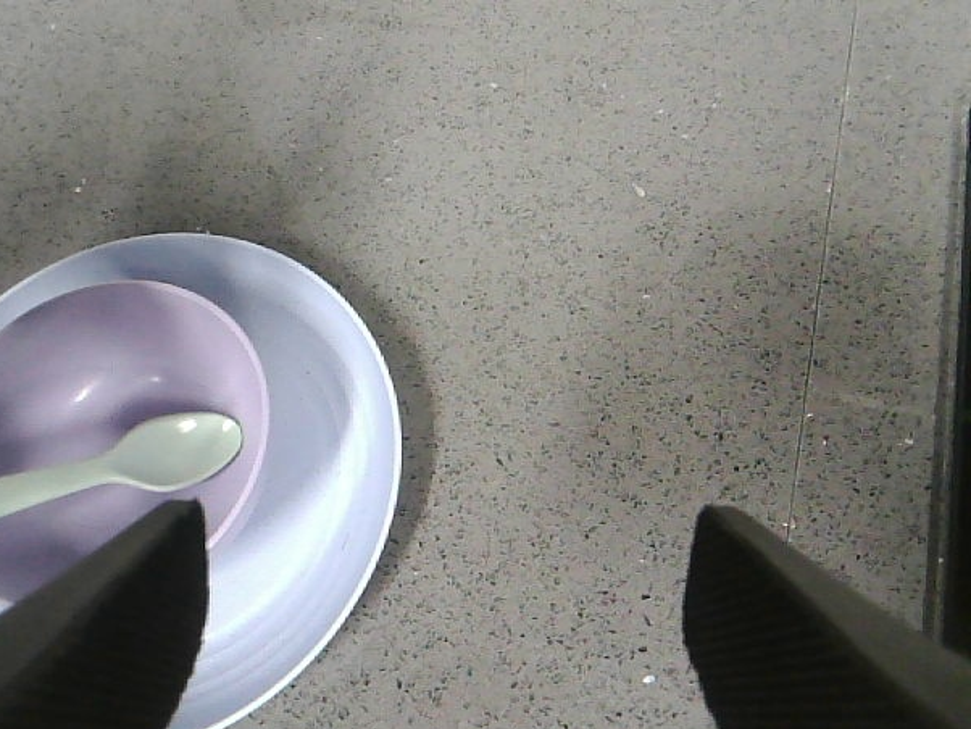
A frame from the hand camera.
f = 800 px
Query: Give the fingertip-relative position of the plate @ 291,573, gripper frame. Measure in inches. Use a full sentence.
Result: Relative to the jaws and in their own frame, the plate @ 291,573 is 2.6 inches left, 5.1 inches down and 6.9 inches forward.
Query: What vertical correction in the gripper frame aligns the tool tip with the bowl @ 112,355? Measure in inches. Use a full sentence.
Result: For the arm to point straight at the bowl @ 112,355, its up/down shift in the gripper's frame is 2.2 inches down.
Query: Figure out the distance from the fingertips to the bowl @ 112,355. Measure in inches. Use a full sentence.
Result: The bowl @ 112,355 lies roughly 11.1 inches from the fingertips.
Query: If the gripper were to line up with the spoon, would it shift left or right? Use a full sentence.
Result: To reach the spoon, the hand has to go left.
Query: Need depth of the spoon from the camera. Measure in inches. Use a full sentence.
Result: Looking through the camera, the spoon is about 13.4 inches away.
